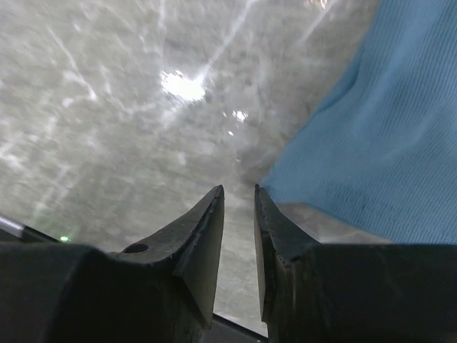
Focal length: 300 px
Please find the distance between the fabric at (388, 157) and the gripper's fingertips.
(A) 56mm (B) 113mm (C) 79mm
(C)
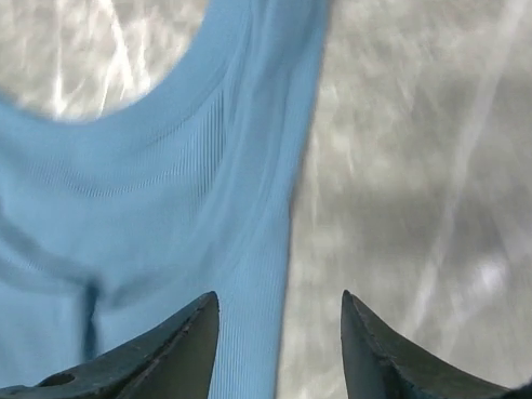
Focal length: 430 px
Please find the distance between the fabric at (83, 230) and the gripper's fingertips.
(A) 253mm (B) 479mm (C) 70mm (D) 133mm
(D)
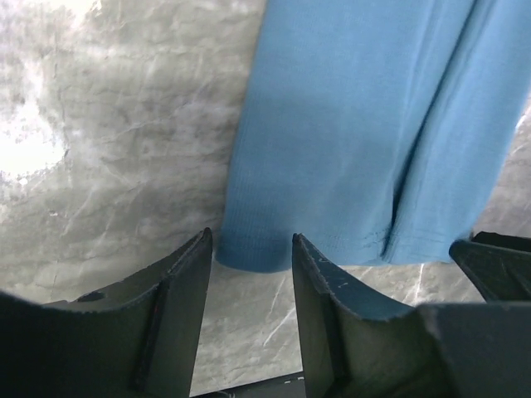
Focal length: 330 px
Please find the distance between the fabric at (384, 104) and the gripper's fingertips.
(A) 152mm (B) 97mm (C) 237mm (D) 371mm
(B)
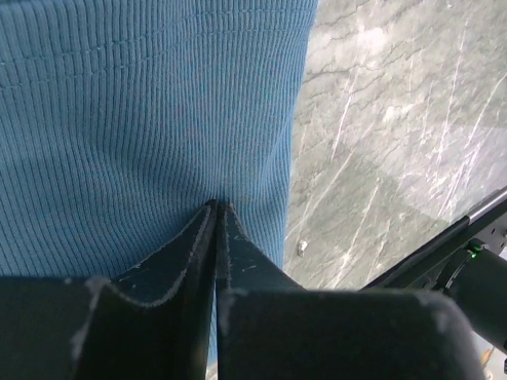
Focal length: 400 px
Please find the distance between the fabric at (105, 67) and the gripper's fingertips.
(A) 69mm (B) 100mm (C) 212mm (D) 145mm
(A)
